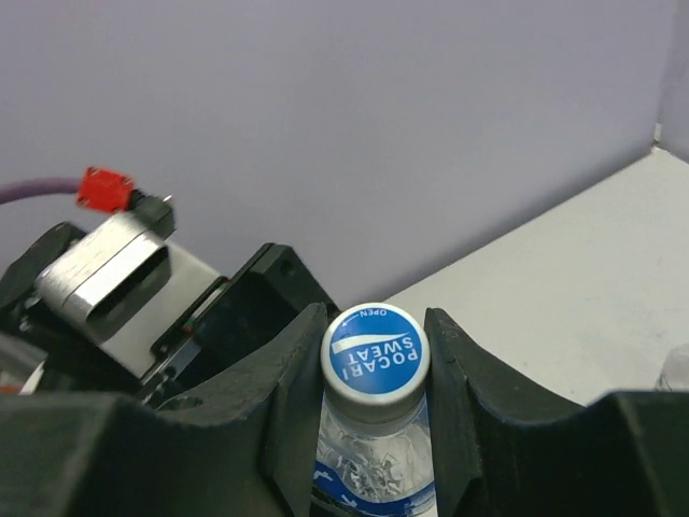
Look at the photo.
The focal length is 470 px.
- Tell me: the point at (188, 225) or the point at (41, 94), which is nearer the camera?
- the point at (41, 94)
- Work out how far the point at (542, 54) is from the point at (36, 214). Measure in centimetres. A rough figure will do.
- 66 centimeters
- Is the distance from the camera to the point at (664, 169) greater than the distance to the point at (318, 138)? True or false?
- true
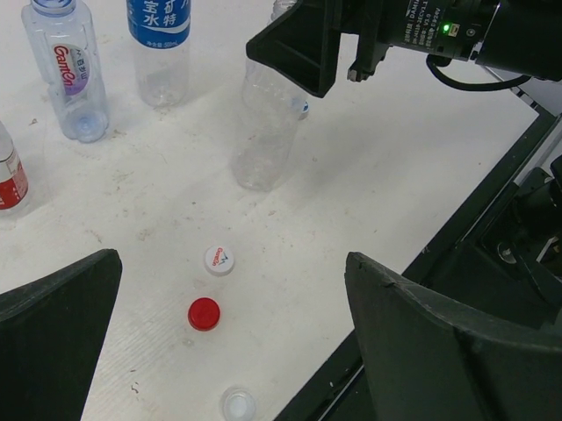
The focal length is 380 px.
- Tell me: the white cap at (219, 260) or the tabletop at (366, 175), which is nearer the camera?
- the white cap
- Work out how far the red cap at (204, 313) is from the white cap at (219, 260). Measure in centimetres. A rough figure will do.
- 6 centimeters
- Is the distance from the camera to the point at (446, 218) greater than the distance to the red cap at (204, 313)? True or false?
- true
